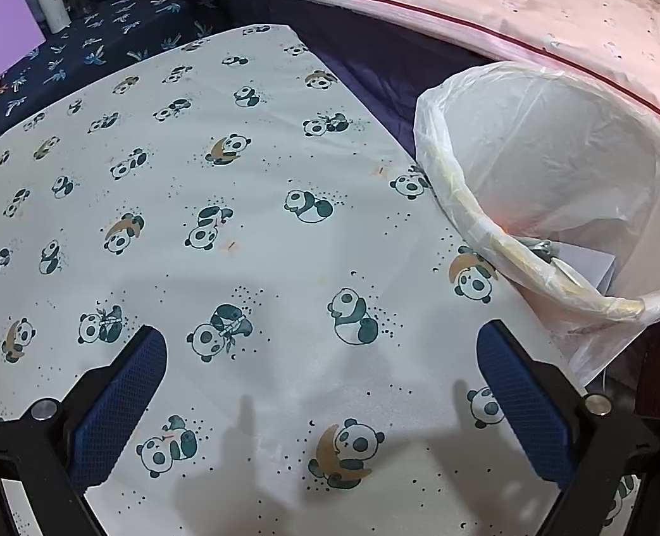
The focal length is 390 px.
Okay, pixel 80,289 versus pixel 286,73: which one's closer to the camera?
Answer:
Pixel 80,289
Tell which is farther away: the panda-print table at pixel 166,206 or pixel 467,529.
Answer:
The panda-print table at pixel 166,206
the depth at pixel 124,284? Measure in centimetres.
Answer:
22.2 centimeters
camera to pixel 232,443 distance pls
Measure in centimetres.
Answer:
17.2 centimeters
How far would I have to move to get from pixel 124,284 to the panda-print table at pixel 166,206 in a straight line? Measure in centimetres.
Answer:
6.4 centimeters
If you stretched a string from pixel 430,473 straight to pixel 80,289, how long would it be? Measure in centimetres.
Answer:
23.4 centimeters
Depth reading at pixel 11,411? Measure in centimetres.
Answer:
17.8 centimeters
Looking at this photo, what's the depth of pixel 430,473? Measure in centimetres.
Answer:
15.6 centimeters
